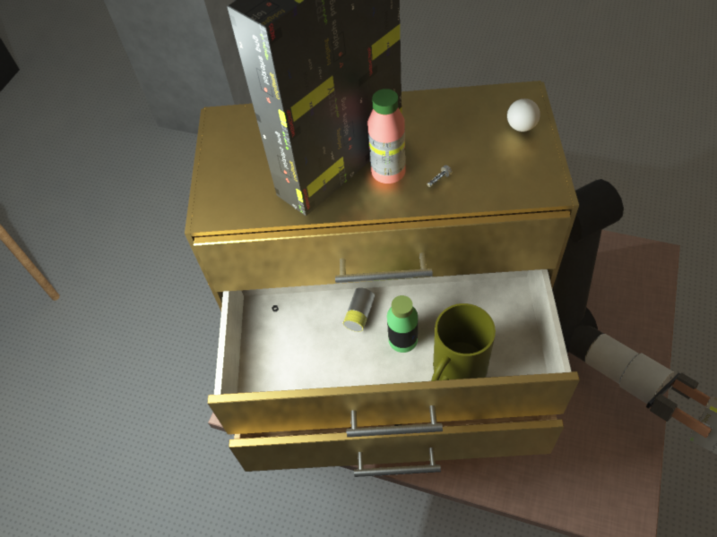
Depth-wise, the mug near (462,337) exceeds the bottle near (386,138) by 0.6 ft.
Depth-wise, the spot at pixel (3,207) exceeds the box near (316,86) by 6.0 ft.
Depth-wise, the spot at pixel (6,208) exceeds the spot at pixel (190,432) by 1.8 ft.
